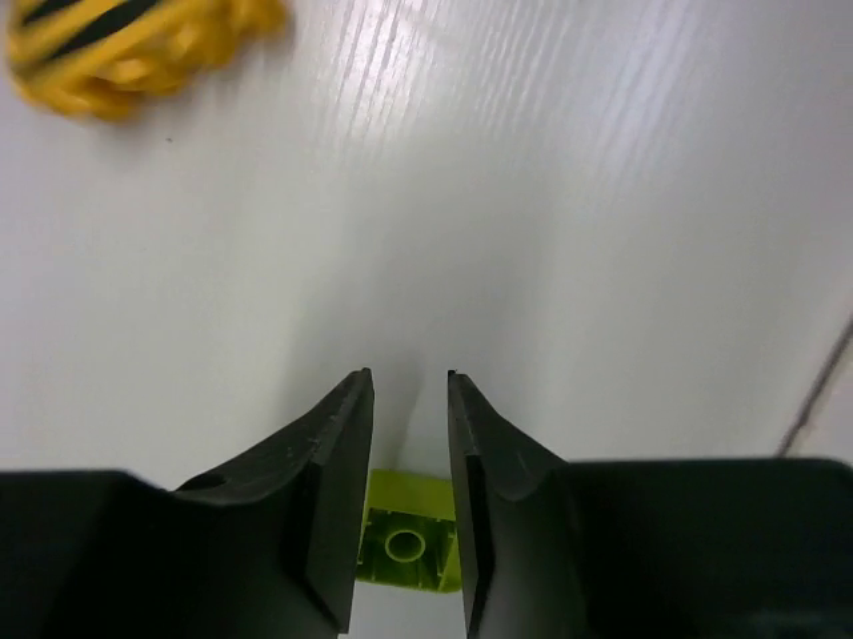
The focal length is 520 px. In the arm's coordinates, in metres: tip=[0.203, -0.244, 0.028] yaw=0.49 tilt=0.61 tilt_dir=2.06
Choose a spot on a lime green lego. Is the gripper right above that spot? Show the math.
Lime green lego: pixel (407, 549)
Going straight down, the gripper lands at: (410, 358)
Error right in the image ≈ -0.003 m
Error up in the image ≈ -0.062 m
Image right, in the arm's axes = (cos(yaw), sin(yaw)) = (cos(0.49), sin(0.49)) = (0.882, 0.471)
Image up, in the arm's axes = (-sin(yaw), cos(yaw)) = (-0.471, 0.882)
Move = error right × image right + error up × image up = -0.003 × (0.882, 0.471) + (-0.062) × (-0.471, 0.882) = (0.027, -0.056) m
Goal = tip + move = (0.203, -0.244) + (0.027, -0.056) = (0.230, -0.300) m
Length of the move = √(0.027² + (-0.056)²) = 0.062 m
Lined up (within 0.02 m)? 0.062 ≥ 0.02, so no
